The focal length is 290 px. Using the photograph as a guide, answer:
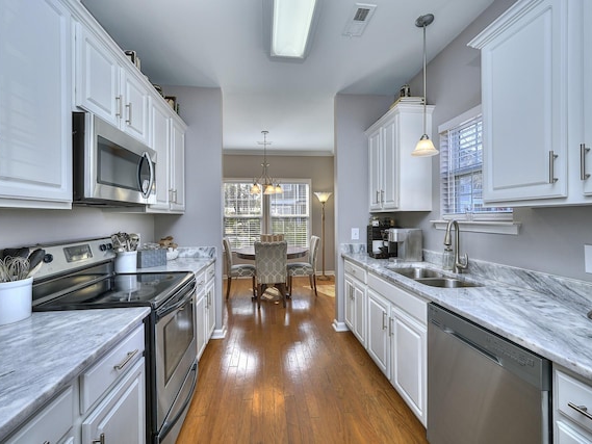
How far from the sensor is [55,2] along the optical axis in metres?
1.23

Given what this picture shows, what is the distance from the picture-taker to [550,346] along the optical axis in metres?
0.89

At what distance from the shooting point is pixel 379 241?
9.63 ft

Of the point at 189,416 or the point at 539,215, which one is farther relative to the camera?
the point at 189,416

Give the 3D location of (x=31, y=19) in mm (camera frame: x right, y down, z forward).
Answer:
(-990, -761, 1104)

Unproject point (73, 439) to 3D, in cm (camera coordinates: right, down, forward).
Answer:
(-66, 65, 87)

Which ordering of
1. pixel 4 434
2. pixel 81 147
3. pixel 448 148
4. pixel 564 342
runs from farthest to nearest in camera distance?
1. pixel 448 148
2. pixel 81 147
3. pixel 564 342
4. pixel 4 434

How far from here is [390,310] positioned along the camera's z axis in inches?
80.5

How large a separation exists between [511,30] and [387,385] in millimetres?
2365

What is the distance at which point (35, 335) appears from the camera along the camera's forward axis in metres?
1.01

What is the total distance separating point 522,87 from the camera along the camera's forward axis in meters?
1.30

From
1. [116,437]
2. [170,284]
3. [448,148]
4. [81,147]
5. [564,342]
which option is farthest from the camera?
[448,148]

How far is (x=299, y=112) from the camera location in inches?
156

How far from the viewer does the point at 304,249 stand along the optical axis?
188 inches

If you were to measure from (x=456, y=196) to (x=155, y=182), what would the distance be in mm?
2402

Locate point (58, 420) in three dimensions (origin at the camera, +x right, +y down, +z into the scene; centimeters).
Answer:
(-65, 54, 80)

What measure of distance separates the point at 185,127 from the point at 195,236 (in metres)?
1.17

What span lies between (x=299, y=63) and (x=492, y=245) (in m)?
2.22

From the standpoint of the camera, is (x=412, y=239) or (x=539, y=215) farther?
(x=412, y=239)

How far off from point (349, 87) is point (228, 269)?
9.88 feet

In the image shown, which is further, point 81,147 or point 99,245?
point 99,245

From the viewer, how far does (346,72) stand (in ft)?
9.25

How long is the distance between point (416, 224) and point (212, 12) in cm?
248
